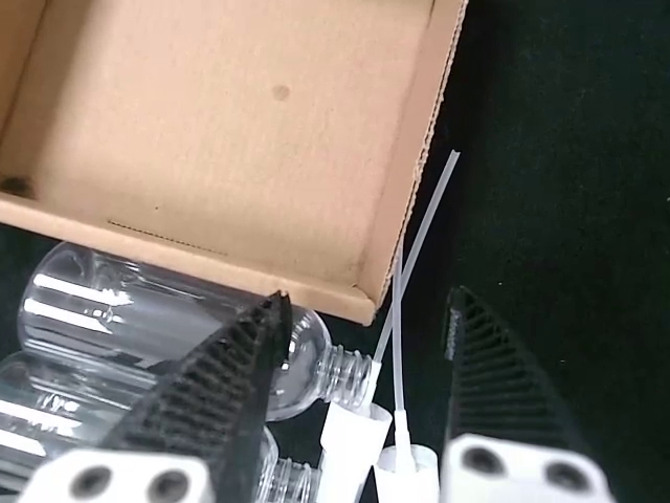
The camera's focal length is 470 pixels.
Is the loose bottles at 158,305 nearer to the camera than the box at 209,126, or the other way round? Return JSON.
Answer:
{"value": "loose bottles"}
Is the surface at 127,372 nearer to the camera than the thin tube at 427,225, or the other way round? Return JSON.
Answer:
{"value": "surface at 127,372"}
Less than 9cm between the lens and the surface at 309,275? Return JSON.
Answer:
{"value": false}
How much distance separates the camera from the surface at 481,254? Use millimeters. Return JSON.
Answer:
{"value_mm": 190}
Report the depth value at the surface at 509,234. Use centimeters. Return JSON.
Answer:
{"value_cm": 19}
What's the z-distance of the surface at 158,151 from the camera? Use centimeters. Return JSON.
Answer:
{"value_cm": 19}
